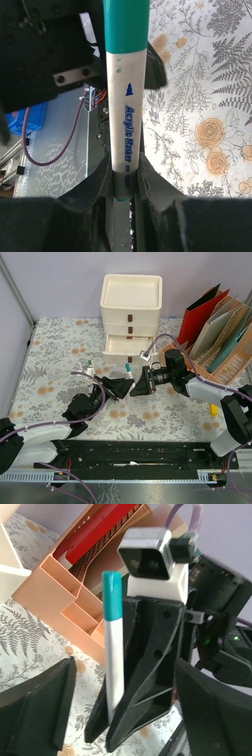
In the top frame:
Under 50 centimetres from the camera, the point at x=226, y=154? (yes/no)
yes
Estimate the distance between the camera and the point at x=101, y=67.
The depth of the point at x=101, y=67 is 18.1 centimetres.
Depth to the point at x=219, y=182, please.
The depth at the point at x=219, y=182 is 26.4 centimetres.
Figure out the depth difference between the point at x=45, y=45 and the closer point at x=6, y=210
From the viewpoint, the point at x=45, y=45 is farther than the point at x=6, y=210 by approximately 12.4 centimetres.
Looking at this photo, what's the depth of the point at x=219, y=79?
From the viewpoint of this photo, the point at x=219, y=79 is 30.6 centimetres away.
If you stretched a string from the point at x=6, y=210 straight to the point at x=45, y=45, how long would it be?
The point at x=6, y=210 and the point at x=45, y=45 sit about 14.7 centimetres from each other.
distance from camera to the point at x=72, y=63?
From the lens, the point at x=72, y=63 is about 16.8 centimetres away.
